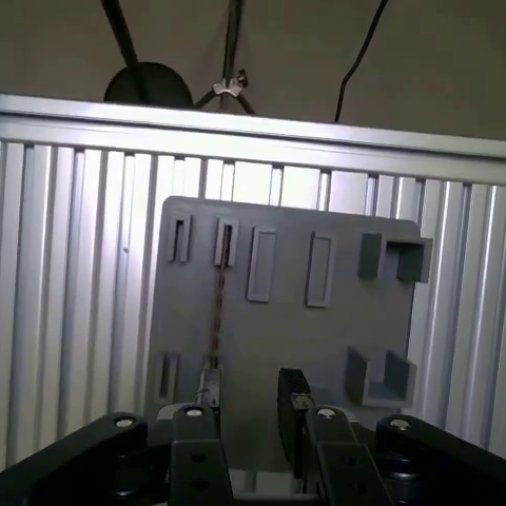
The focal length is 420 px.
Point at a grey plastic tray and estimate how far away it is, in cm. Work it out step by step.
Position in the image: (318, 289)
Endpoints: (152, 326), (406, 353)
Size in pixels = sqrt((406 - 152)^2 + (353 - 326)^2) = 255 px
True size: about 20.7 cm
Depth = focal length * true size / size in pixels = 420 * 20.7 / 255 = 34.1 cm
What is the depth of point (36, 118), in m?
0.328
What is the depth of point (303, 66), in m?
1.115
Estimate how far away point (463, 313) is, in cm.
34.6
